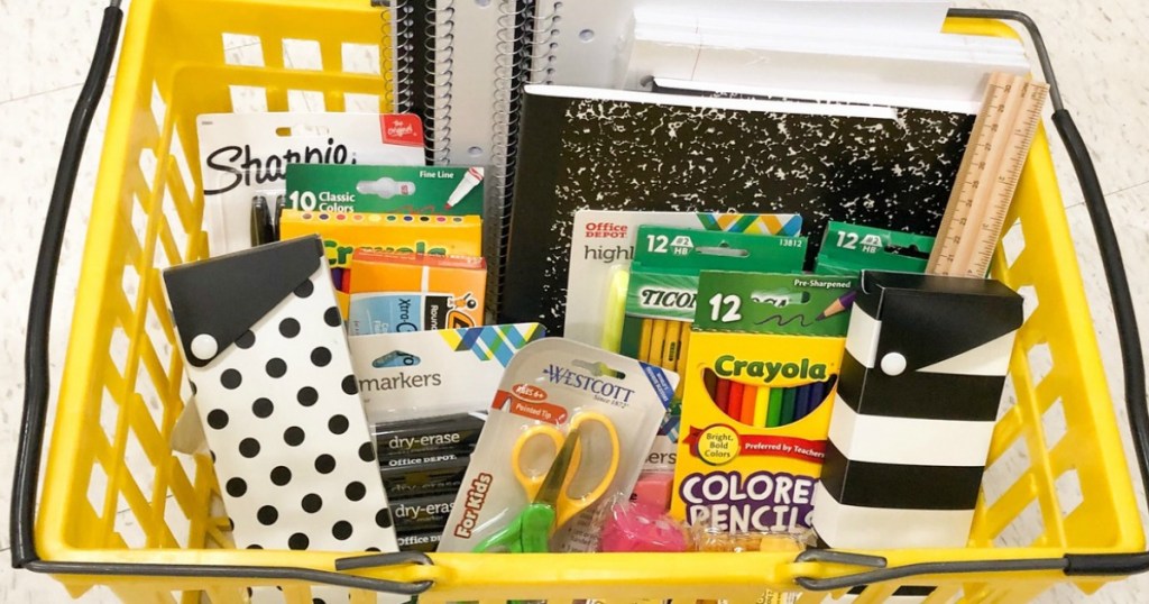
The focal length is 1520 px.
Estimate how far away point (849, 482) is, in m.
0.86
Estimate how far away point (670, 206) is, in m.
0.88
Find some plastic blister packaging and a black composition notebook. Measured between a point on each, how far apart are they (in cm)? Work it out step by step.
Plastic blister packaging: pixel (558, 449), depth: about 85.6 cm
Black composition notebook: pixel (713, 170), depth: about 87.1 cm
Offset in the image plane: about 18.1 cm
Depth offset = 87.1 - 85.6 = 1.5 cm
Straight-line distance = sqrt(offset in the image plane^2 + depth offset^2) = sqrt(18.1^2 + 1.5^2) = 18.2 cm
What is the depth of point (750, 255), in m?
0.88
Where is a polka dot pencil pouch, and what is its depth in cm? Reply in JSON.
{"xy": [281, 400], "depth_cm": 82.1}
